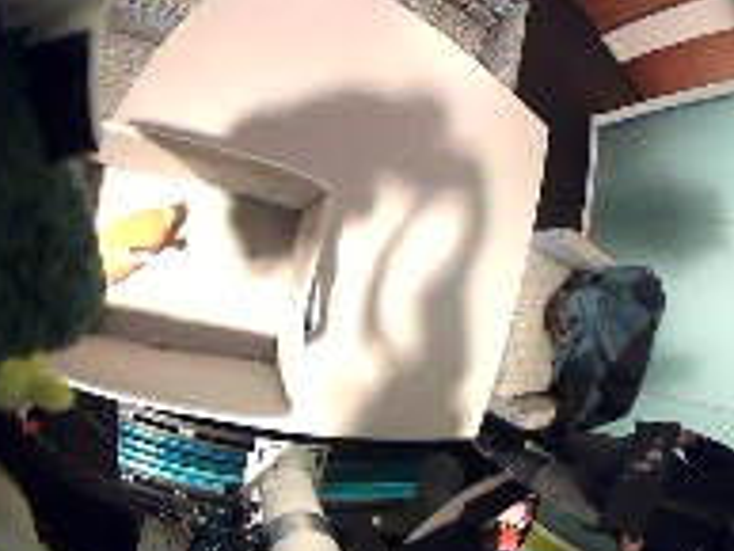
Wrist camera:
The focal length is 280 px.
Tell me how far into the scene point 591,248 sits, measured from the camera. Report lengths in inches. Roughly 39.8 inches from the viewpoint.
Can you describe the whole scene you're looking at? An open white box with an orange-tan item in it sits on a brightly lit white surface, with a dark shadow falling across the surface. Around it are a dark bundled item, a pale teal surface, some bright blue striped items and other clutter. A dark, blurry green shape fills the left edge of the view.
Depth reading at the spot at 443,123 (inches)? Roughly 19.3 inches.
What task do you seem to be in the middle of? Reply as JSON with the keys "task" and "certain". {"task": "picking up or placing an orange-tan item in an open white box", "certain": false}
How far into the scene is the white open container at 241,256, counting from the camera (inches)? I'd estimate 14.7 inches.
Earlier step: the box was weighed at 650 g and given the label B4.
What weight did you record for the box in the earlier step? 650 g
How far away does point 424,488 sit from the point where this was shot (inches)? Maybe 55.5 inches.
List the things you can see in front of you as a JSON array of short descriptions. ["open white box", "orange-tan item", "white surface", "dark bundled item that looks like a bag or cloth", "pale teal surface", "dark green fuzzy shape", "bright blue striped items", "speckled grey floor or carpet"]
